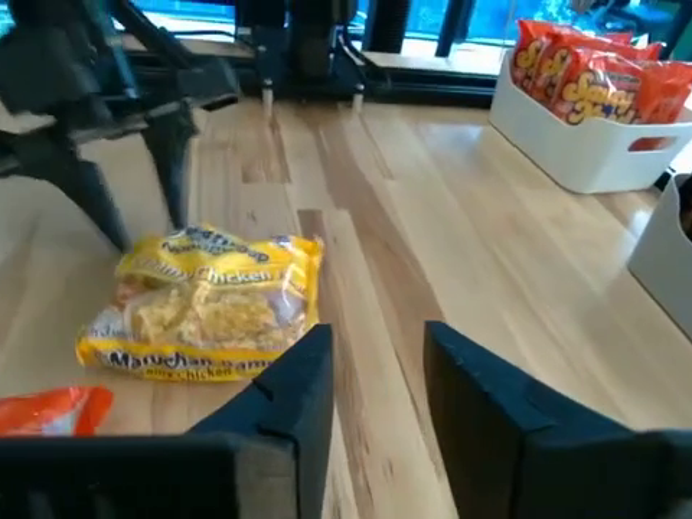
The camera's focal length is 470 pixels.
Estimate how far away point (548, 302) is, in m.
0.353
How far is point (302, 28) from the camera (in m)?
0.513
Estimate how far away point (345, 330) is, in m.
0.304
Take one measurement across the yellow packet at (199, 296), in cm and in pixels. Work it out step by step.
True size ~ 9.1 cm
Edges: (193, 379), (205, 227)
Size in pixels = sqrt((205 - 193)**2 + (379 - 227)**2) = 152 px
